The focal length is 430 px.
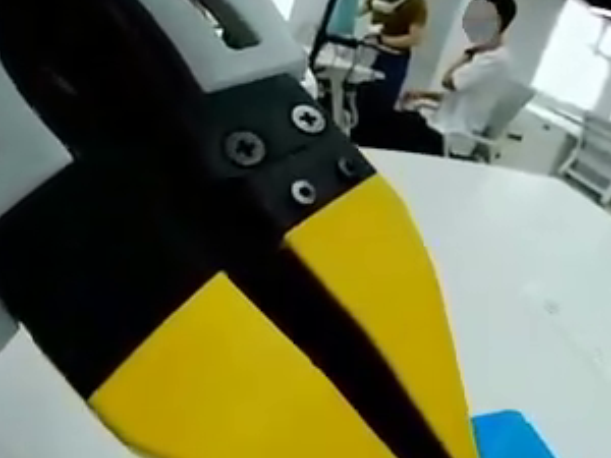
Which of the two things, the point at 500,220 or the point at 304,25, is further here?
the point at 304,25

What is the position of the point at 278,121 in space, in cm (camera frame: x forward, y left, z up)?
(6.3, 0.5, 1.6)

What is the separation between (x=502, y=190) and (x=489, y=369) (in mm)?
525

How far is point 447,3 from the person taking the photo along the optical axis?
3.783 m

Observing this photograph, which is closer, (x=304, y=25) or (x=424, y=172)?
(x=424, y=172)

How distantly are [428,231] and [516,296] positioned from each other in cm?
14.2

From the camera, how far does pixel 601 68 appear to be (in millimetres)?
3993

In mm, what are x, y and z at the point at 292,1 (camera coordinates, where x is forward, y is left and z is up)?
(3688, 263, 2149)

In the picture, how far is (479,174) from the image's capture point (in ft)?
2.634

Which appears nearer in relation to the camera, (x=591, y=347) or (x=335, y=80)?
(x=591, y=347)

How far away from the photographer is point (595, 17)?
368.4 cm

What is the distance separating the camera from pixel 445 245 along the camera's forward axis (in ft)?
1.628

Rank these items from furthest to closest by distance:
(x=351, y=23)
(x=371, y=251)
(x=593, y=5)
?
1. (x=593, y=5)
2. (x=351, y=23)
3. (x=371, y=251)

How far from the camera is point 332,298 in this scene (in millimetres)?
52

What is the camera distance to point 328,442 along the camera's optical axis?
0.044m

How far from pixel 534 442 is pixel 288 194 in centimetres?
21.8

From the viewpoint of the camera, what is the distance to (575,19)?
3690 mm

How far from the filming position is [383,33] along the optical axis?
2.206 meters

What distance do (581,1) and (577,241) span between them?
461.5cm

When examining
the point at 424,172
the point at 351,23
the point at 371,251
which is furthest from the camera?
the point at 351,23

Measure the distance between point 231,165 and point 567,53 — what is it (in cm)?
510.7

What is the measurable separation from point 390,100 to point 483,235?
193.9 cm

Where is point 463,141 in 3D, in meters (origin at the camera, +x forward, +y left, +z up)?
(1.845, -0.693, 0.417)
